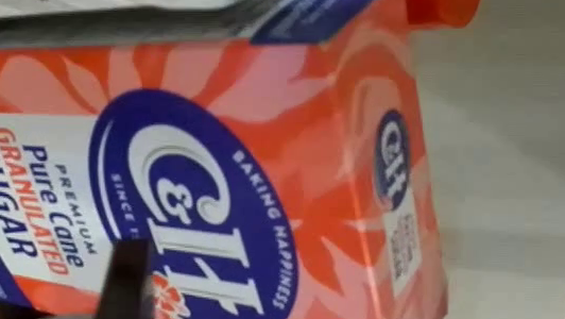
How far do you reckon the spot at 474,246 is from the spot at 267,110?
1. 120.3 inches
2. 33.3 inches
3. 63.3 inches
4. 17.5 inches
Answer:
4.
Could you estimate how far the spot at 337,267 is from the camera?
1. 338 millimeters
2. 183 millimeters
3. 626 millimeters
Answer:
2.
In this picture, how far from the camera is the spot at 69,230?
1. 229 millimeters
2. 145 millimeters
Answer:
1.
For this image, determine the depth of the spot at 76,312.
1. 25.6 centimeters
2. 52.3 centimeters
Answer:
1.
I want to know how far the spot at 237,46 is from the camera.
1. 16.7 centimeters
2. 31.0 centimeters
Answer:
1.
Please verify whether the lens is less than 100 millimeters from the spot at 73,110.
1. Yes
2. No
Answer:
2.
